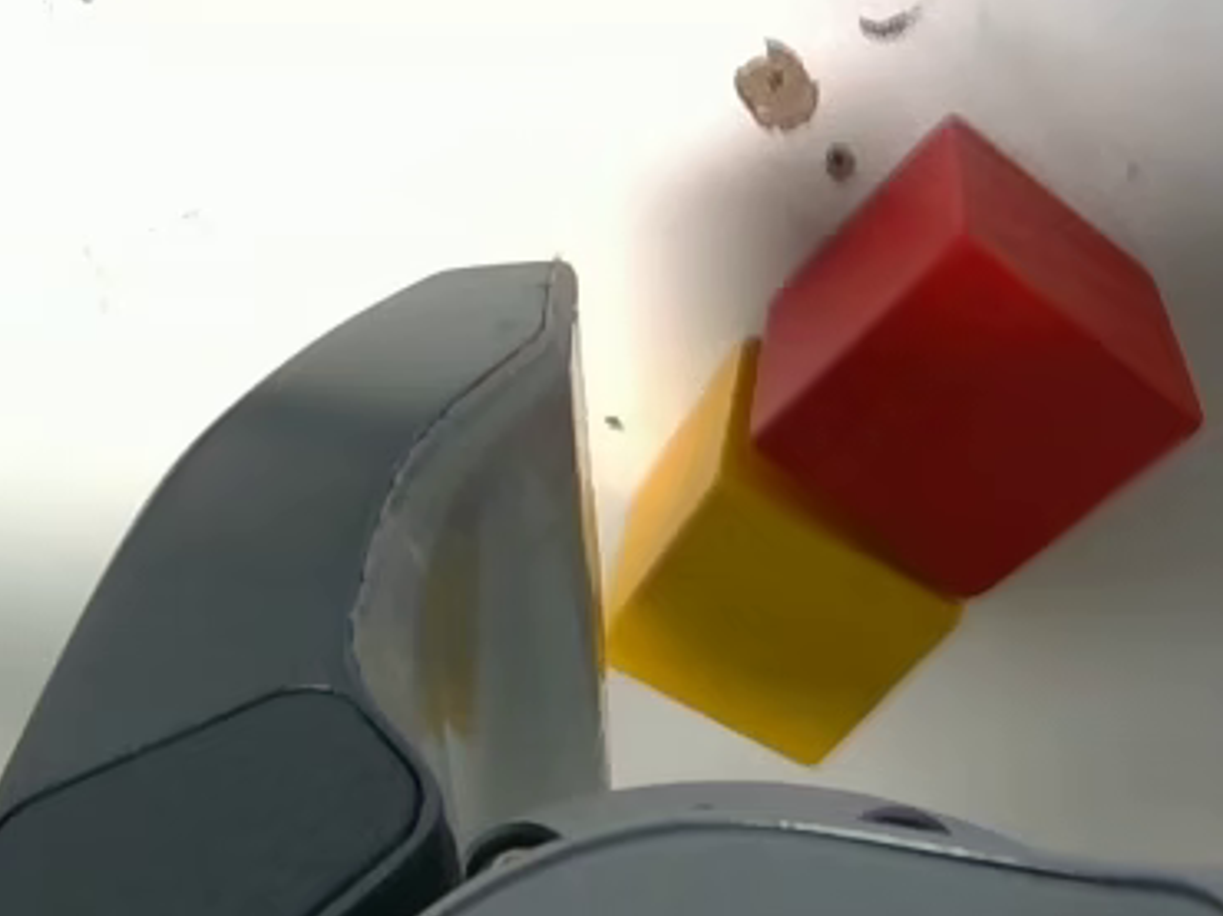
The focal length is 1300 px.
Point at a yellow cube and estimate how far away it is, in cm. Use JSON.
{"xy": [751, 616], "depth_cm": 18.5}
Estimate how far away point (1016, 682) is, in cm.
23.3
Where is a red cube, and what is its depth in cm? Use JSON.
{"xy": [973, 375], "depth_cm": 15.7}
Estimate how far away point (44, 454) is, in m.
0.255
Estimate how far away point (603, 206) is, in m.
0.200
